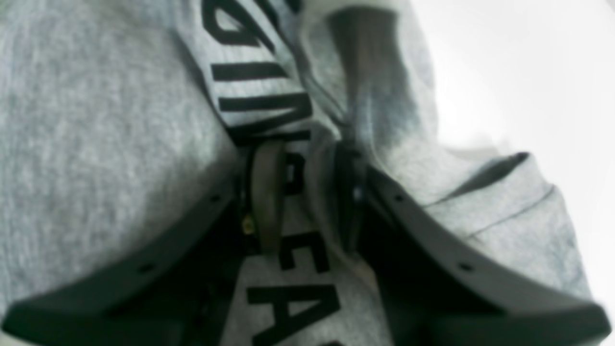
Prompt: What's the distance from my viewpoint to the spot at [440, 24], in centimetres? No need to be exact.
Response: 19 centimetres

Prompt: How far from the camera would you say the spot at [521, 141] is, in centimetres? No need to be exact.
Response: 19 centimetres

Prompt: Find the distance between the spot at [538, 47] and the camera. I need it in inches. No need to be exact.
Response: 8 inches

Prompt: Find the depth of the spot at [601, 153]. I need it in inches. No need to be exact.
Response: 8 inches

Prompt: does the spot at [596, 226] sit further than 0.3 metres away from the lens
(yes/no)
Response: No

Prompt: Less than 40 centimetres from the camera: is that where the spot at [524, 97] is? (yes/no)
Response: Yes

